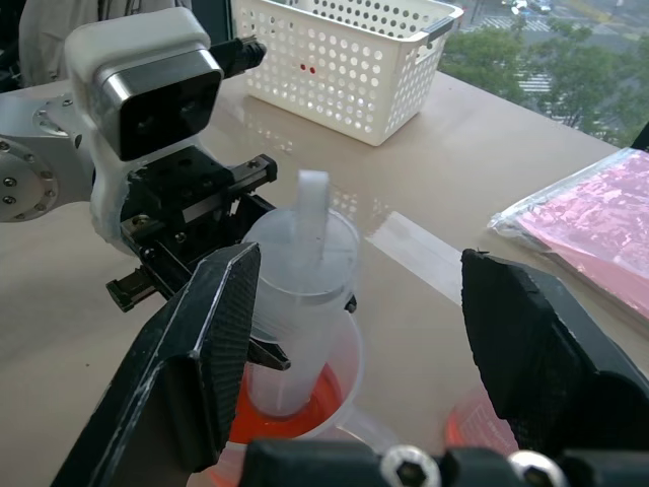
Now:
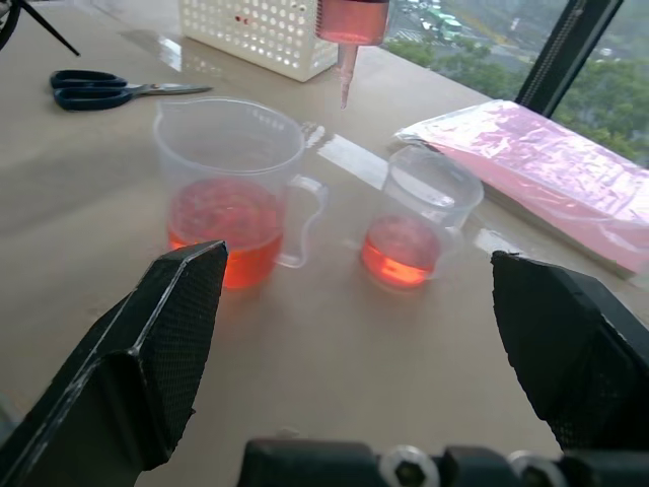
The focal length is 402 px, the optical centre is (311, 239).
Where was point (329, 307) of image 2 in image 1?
out of view
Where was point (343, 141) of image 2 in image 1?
[424, 235]
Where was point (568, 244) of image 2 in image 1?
out of view
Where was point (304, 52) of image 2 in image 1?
[378, 112]
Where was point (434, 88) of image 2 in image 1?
[537, 138]
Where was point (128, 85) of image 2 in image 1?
hidden
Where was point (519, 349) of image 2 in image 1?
on the gripper
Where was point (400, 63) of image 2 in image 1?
[493, 103]
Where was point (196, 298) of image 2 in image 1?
on the gripper
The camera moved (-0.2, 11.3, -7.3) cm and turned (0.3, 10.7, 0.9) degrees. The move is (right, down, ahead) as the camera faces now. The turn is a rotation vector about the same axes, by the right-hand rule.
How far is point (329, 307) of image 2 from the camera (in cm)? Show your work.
Same point in image 1: out of view, so can't triangulate
Depth ≈ 28.5 cm
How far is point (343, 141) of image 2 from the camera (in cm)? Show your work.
Same point in image 1: (424, 235)
Lens distortion: small
Without the rotation = (424, 235) rotated by (-0.3, -10.7, -0.9) degrees = (346, 236)
Shift in y = 236 - 141 = 95 px
Pixels from centre = 236 - 239 = -3 px
Depth = (focal length * move down - pixels from centre * move ahead) / shift = (402 * 11.3 - (-3) * (-7.3)) / 95 = (4542.6 - 21.9) / 95 = 4520.7 / 95 = 47.6 cm
